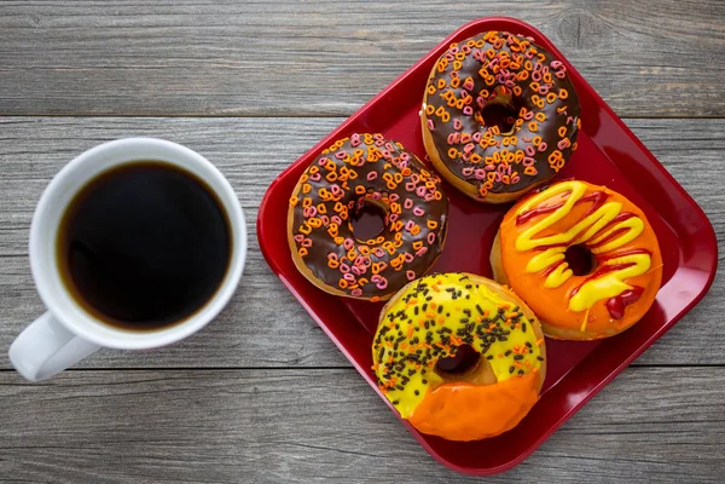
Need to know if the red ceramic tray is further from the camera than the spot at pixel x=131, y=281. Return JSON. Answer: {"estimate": true}
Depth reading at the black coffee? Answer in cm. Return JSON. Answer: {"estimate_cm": 51.0}
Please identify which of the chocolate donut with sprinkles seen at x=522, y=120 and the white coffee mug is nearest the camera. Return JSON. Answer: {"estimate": "white coffee mug"}
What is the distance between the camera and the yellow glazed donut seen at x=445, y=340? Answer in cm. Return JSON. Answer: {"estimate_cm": 54.7}
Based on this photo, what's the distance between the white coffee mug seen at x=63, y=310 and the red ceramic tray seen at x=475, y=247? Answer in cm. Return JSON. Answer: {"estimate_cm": 23.2}
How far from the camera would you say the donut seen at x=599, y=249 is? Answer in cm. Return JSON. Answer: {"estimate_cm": 56.5}
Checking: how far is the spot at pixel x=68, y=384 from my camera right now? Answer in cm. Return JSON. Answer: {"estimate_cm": 59.0}
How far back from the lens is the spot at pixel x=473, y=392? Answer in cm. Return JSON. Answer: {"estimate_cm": 54.6}
